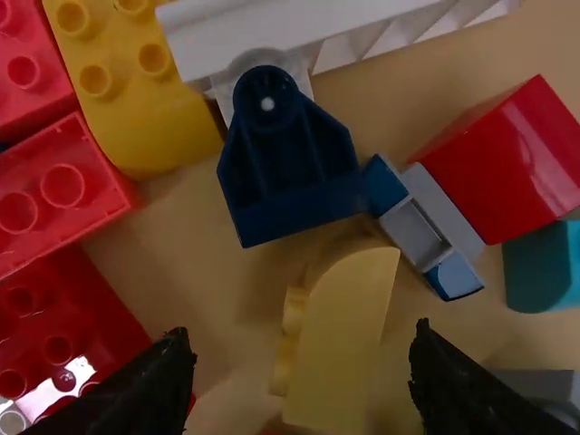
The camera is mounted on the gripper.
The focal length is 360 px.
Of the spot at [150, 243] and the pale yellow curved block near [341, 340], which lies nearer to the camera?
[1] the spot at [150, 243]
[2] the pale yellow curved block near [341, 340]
[2]
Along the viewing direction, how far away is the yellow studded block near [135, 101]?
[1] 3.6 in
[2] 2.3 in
[1]
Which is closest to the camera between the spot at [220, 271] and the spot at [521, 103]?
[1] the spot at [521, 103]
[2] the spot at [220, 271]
[1]
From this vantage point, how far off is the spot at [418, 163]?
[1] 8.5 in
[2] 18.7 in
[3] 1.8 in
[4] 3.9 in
[4]
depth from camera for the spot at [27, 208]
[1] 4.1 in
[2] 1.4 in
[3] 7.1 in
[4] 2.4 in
[1]
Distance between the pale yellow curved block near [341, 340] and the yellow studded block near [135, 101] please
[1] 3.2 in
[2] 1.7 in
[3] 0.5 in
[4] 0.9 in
[1]
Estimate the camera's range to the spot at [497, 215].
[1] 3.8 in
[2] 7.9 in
[1]
